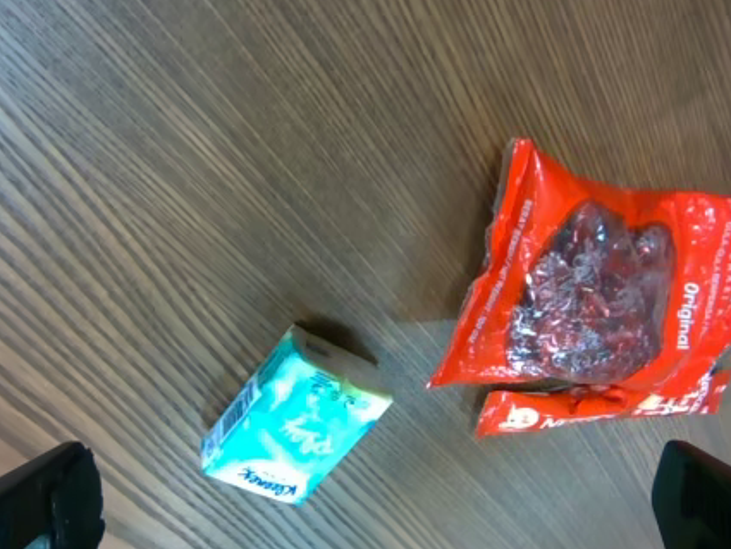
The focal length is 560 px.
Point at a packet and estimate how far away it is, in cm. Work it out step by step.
Location: (300, 415)
Edge pixels: (244, 488), (350, 352)
Size in the image = √((350 − 244)² + (488 − 352)²) = 172 px
True size ≈ 7.6 cm
Depth = focal length × true size ÷ size in the image = 560 × 7.6 ÷ 172 = 24.7 cm
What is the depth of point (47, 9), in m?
0.17
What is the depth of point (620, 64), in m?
0.22
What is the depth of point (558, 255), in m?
0.21
